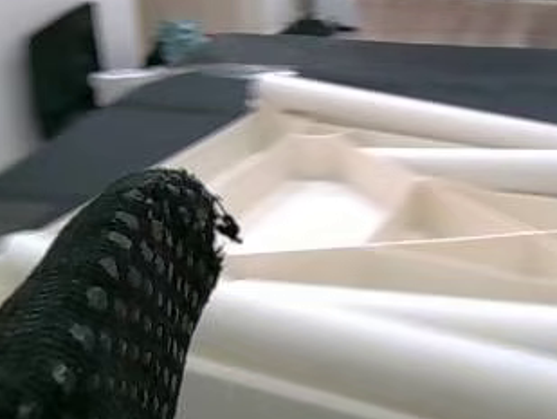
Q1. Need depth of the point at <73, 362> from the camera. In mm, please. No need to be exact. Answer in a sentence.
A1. From the viewpoint of this photo, the point at <73, 362> is 67 mm away.

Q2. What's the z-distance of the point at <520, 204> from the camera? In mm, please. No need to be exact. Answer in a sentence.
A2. The distance between the lens and the point at <520, 204> is 431 mm.

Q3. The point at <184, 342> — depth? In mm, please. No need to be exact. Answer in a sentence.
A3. Relative to the camera, the point at <184, 342> sits at a depth of 93 mm.

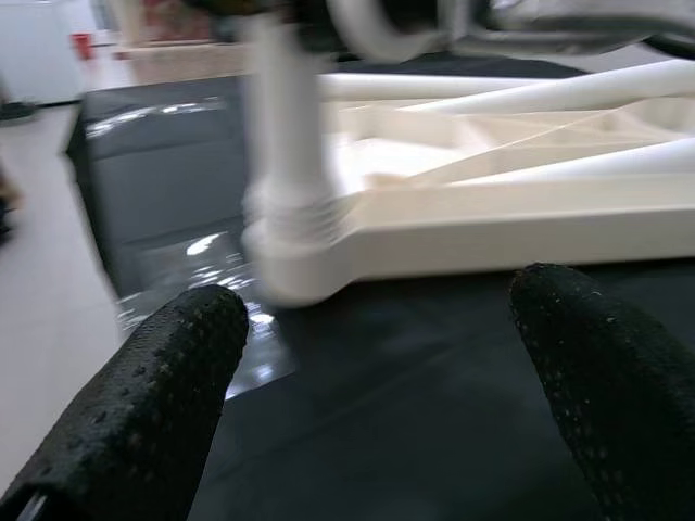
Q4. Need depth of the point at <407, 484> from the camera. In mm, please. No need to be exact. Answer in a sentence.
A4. From the viewpoint of this photo, the point at <407, 484> is 154 mm away.

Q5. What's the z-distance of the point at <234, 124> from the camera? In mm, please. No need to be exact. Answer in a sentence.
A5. The distance between the lens and the point at <234, 124> is 521 mm.

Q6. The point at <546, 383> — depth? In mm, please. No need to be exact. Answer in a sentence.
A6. Relative to the camera, the point at <546, 383> sits at a depth of 87 mm.

